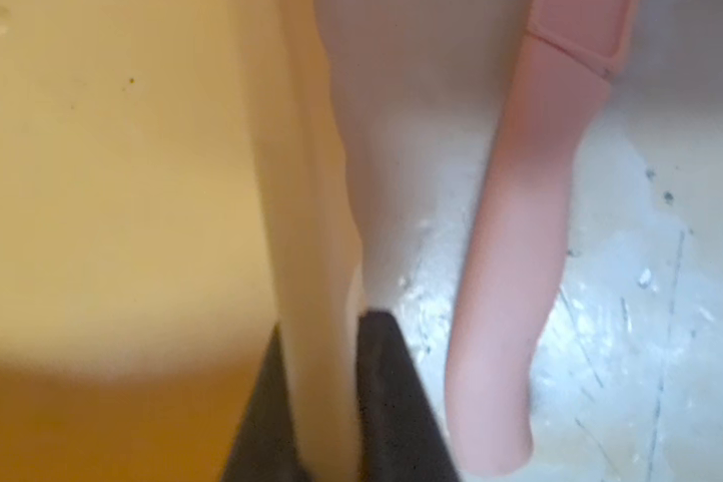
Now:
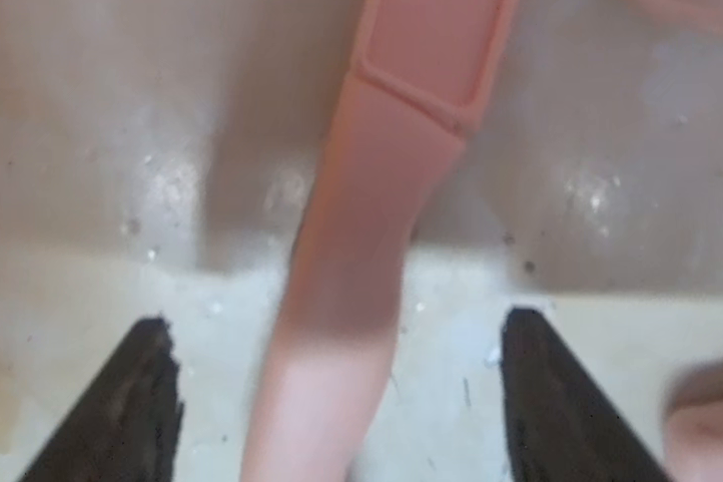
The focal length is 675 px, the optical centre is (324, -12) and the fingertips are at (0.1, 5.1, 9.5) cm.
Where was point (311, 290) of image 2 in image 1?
[502, 201]
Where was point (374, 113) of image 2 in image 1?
[544, 63]
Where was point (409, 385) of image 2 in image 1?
[576, 306]
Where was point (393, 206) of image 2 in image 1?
[560, 130]
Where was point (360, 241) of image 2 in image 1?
[538, 160]
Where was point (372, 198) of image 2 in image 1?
[543, 124]
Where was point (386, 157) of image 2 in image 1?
[553, 95]
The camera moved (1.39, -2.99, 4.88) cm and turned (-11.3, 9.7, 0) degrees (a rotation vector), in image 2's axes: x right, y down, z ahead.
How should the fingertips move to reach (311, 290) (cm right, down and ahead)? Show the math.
Match in image 1: (502, 201)
Lens distortion: small
Corrected for the turn = (502, 201) rotated by (11.3, -9.7, 0) degrees = (379, 57)
Parallax in y = 57 - 290 = -233 px
Pixels from centre = 57 - (-12) = 69 px
Depth = (focal length * move down - pixels from centre * move ahead) / parallax = (675 * (-2.99) - 69 * 4.88) / (-233) = (-2018.25 - 336.72) / (-233) = -2354.97 / (-233) = 10.1 cm
Right of the camera: about -0.2 cm
Down from the camera: about 4.2 cm
From the fingertips = (right, down, depth) - fingertips = (-0.2, 4.2, 10.1) - (0.1, 5.1, 9.5) = (-0.3, -0.9, 0.6) cm
Would closing now pinch that exact spot? maybe
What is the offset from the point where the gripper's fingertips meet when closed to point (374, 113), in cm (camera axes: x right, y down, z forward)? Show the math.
Match in image 1: (544, 63)
Lens distortion: small
Corrected for the turn = (544, 63) rotated by (11.3, -9.7, 0) degrees = (422, -71)
Parallax in y = -71 - 113 = -184 px
Pixels from centre = -71 - (-12) = -59 px
Depth = (focal length * move down - pixels from centre * move ahead) / parallax = (675 * (-2.99) - (-59) * 4.88) / (-184) = (-2018.25 - (-287.92)) / (-184) = -1730.33 / (-184) = 9.4 cm
Right of the camera = (x - centre x) * depth / focal length = (374 - 324) * 9.4 / 675 = 0.7 cm
Down from the camera = (y - centre y) * depth / focal length = (113 - (-12)) * 9.4 / 675 = 1.7 cm
From the fingertips = (right, down, depth) - fingertips = (0.7, 1.7, 9.4) - (0.1, 5.1, 9.5) = (0.6, -3.4, -0.1) cm
Would closing now pinch that exact spot? no
